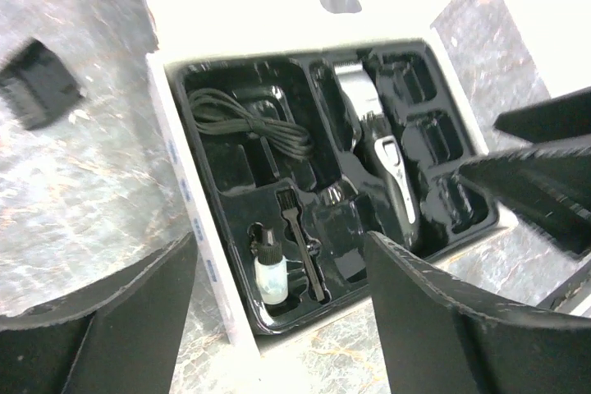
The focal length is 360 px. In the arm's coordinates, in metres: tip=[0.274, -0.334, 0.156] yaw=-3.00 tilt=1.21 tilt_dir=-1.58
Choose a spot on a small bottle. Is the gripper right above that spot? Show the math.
Small bottle: pixel (271, 262)
Where the gripper would land: (233, 264)
Gap right in the picture ~ 0.026 m
Gap up in the picture ~ 0.003 m
Picture right, in the arm's axes = (cos(yaw), sin(yaw)) = (cos(-3.00), sin(-3.00)) = (-0.990, -0.141)
Picture up, in the arm's axes = (-sin(yaw), cos(yaw)) = (0.141, -0.990)
Move = gap right * picture right + gap up * picture up = 0.026 * (-0.990, -0.141) + 0.003 * (0.141, -0.990) = (-0.025, -0.007) m
Target = tip + move = (0.274, -0.334) + (-0.025, -0.007) = (0.249, -0.341) m
Distance to move = sqrt((-0.025)**2 + (-0.007)**2) = 0.026 m
Lined up (within 0.02 m)? 0.026 >= 0.02, so no
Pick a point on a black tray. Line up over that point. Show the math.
Black tray: pixel (286, 89)
Where the gripper would land: (233, 264)
Gap right in the picture ~ 0.045 m
Gap up in the picture ~ 0.154 m
Picture right, in the arm's axes = (cos(yaw), sin(yaw)) = (cos(-3.00), sin(-3.00)) = (-0.990, -0.141)
Picture up, in the arm's axes = (-sin(yaw), cos(yaw)) = (0.141, -0.990)
Move = gap right * picture right + gap up * picture up = 0.045 * (-0.990, -0.141) + 0.154 * (0.141, -0.990) = (-0.023, -0.159) m
Target = tip + move = (0.274, -0.334) + (-0.023, -0.159) = (0.251, -0.493) m
Distance to move = sqrt((-0.023)**2 + (-0.159)**2) = 0.161 m
Already lined up (within 0.02 m)? 0.161 >= 0.02, so no
